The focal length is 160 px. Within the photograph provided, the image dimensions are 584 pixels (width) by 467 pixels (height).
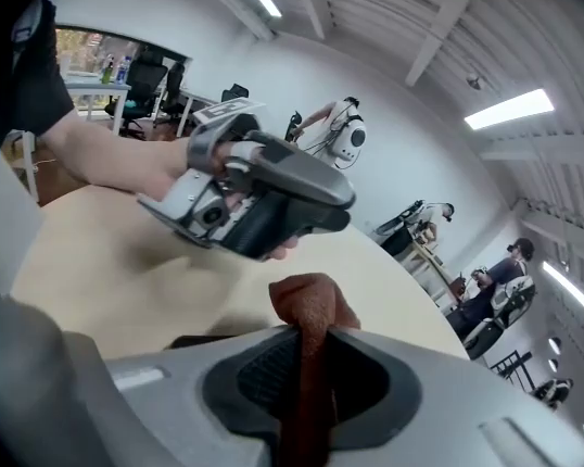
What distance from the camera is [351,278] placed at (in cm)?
29.5

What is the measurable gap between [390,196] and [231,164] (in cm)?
306.3

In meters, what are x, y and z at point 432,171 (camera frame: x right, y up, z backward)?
(2.359, 1.136, -2.126)

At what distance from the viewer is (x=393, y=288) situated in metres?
0.362

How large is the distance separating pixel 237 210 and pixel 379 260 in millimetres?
439

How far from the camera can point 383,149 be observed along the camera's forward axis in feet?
7.757

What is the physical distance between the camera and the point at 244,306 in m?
0.154

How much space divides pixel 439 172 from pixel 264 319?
3.387m

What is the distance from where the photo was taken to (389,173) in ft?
8.044

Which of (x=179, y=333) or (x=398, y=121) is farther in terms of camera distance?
(x=398, y=121)

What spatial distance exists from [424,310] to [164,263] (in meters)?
0.601

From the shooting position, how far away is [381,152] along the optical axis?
2.394 meters

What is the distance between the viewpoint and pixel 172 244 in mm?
164

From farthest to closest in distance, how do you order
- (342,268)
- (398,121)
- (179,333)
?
(398,121)
(342,268)
(179,333)

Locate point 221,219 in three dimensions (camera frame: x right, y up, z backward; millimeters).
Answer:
(-68, 14, -156)

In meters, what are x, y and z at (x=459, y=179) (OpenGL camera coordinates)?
(2.883, 1.028, -1.941)

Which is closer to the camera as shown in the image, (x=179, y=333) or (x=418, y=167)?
(x=179, y=333)

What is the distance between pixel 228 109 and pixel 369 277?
38.6cm

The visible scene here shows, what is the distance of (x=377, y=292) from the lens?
308 millimetres

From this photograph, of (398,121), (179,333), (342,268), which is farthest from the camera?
(398,121)

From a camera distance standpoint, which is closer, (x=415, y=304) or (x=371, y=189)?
(x=415, y=304)

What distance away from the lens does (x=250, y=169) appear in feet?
0.450

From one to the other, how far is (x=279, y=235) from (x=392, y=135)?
313.1 cm
